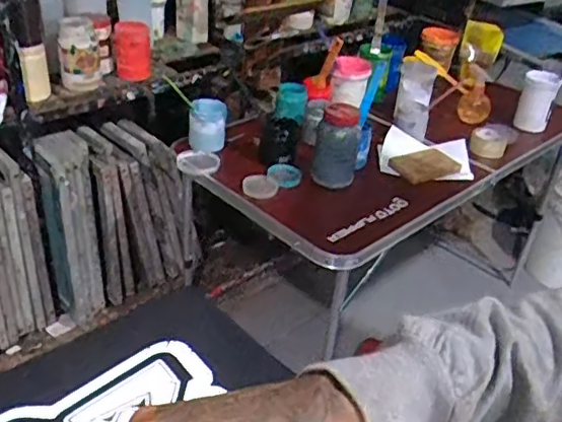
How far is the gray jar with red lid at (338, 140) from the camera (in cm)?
134.3
